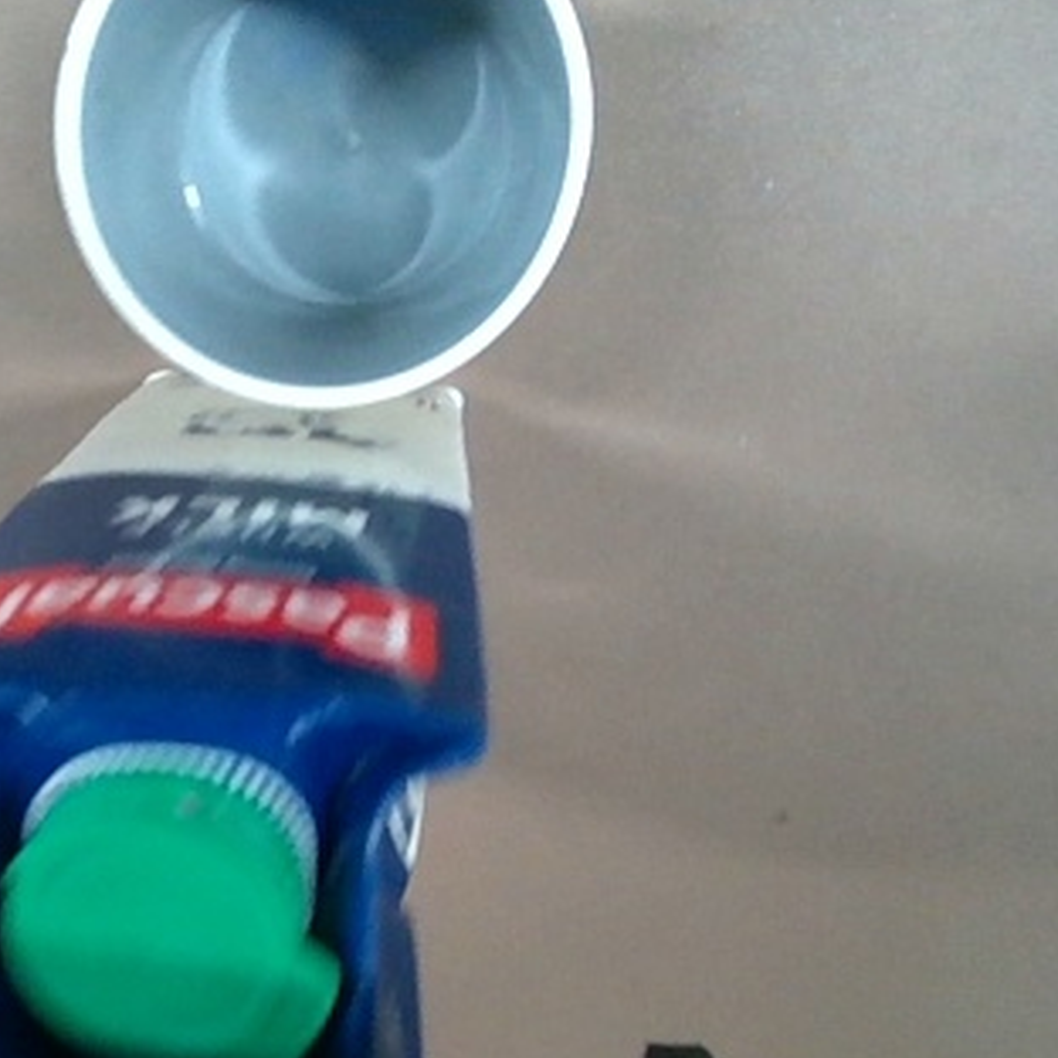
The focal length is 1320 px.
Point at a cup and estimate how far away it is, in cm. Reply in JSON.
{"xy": [320, 93], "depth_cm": 27.6}
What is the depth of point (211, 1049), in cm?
13.3
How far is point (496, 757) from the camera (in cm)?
33.2
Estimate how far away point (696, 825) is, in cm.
33.5
